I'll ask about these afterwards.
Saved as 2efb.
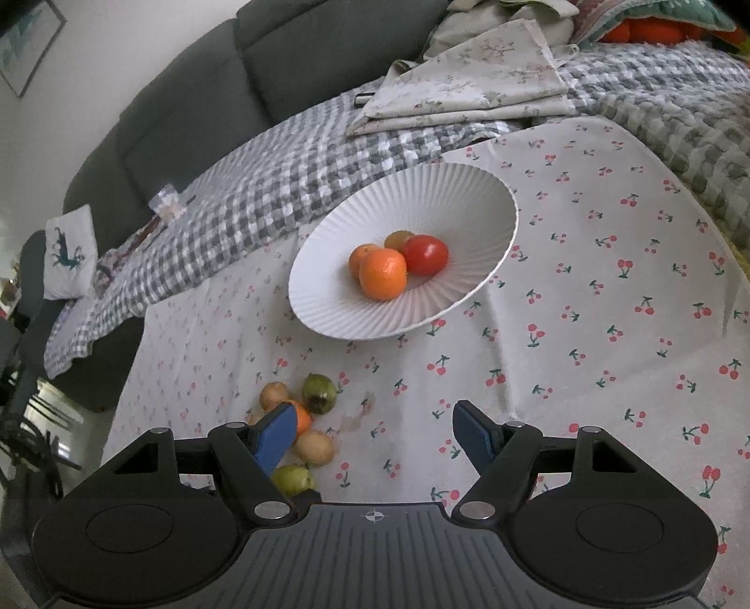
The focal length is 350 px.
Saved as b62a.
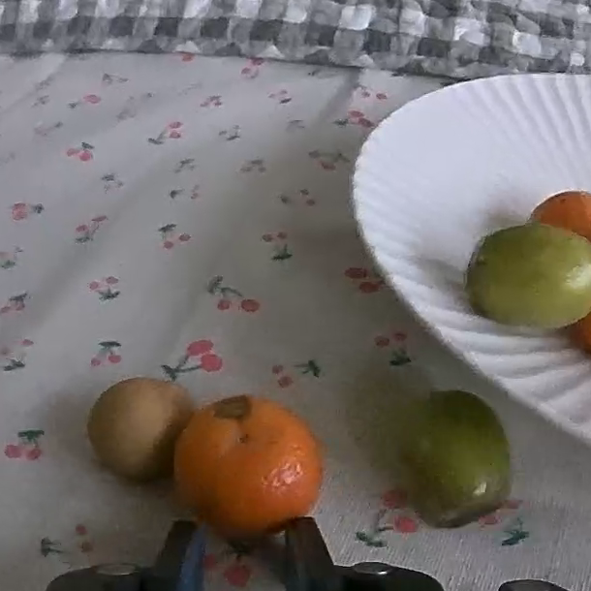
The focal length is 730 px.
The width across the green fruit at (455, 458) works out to 3 centimeters.
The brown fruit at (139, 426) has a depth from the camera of 18 centimeters.
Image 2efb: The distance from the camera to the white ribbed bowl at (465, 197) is 30 centimeters.
